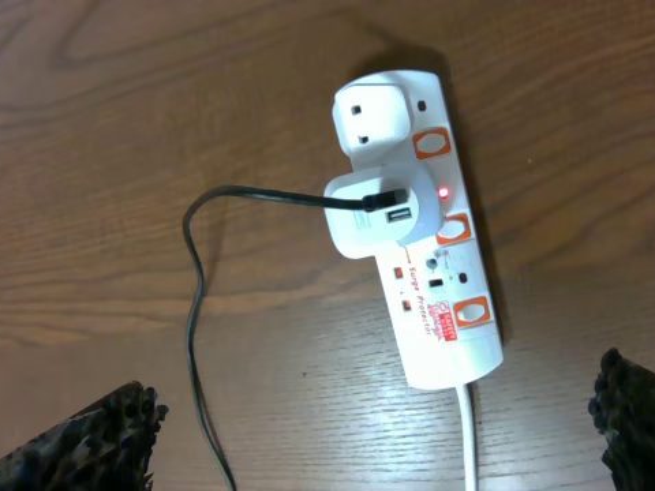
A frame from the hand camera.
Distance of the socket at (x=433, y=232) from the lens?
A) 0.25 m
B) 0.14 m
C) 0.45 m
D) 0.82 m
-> A)
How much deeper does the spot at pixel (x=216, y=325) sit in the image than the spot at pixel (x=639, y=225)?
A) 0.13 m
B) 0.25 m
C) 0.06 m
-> A)
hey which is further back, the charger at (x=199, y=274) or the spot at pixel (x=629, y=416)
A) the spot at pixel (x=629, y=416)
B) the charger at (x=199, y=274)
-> B)
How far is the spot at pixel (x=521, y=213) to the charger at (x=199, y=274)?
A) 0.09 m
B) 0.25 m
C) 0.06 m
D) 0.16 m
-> B)
